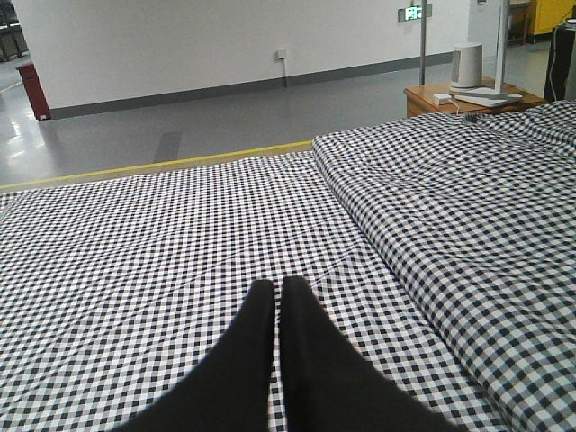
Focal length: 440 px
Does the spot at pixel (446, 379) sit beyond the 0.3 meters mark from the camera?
Yes

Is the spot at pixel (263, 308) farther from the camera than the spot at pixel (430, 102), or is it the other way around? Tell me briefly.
Farther: the spot at pixel (430, 102)

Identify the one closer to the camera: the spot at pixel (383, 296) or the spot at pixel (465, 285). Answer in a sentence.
The spot at pixel (465, 285) is nearer the lens.

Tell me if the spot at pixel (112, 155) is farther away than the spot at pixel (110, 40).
No

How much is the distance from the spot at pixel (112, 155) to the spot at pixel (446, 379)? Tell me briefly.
Looks like 3.161 meters.

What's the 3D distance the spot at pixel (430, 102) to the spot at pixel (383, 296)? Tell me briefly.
1.276 meters or so.

